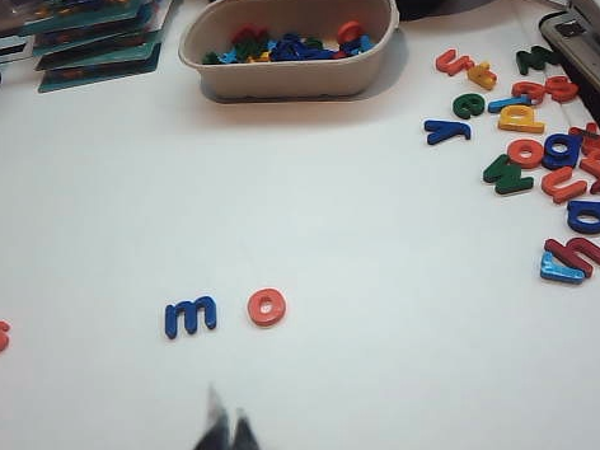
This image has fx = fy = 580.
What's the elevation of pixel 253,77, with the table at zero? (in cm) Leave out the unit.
3.2

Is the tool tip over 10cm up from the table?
yes

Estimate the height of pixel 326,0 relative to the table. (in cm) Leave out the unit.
3.9

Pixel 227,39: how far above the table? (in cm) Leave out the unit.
1.8

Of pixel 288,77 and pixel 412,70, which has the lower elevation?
pixel 412,70

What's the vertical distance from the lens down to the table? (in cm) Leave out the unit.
31.4

